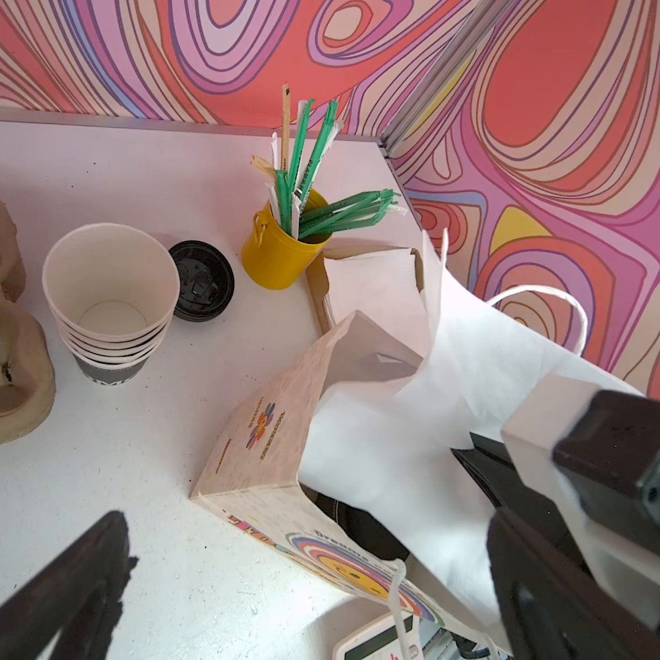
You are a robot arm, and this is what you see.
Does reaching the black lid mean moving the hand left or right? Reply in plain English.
I'm going with left.
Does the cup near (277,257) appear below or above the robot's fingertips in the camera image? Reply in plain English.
The cup near (277,257) appears above the robot's fingertips in the camera image.
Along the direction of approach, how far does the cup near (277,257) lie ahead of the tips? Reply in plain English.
Estimated 40.9 cm.
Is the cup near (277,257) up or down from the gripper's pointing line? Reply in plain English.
It's down.
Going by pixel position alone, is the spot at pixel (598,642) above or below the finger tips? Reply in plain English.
In the image, the spot at pixel (598,642) is below the finger tips.
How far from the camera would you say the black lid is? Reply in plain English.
47.4 cm, roughly.
